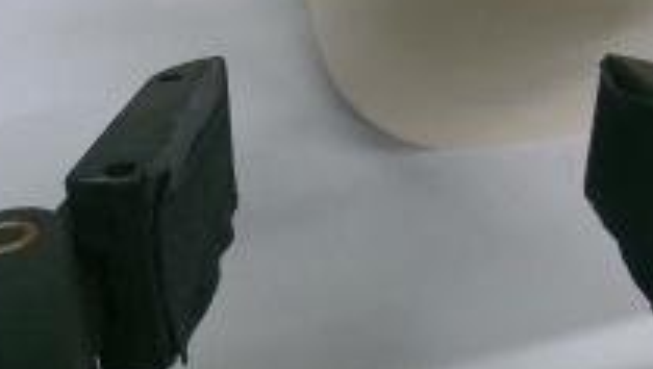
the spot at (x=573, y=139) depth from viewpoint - 18.4 cm
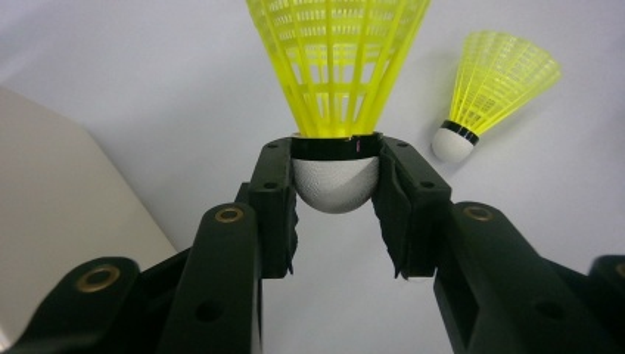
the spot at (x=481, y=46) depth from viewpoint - 19.9 cm
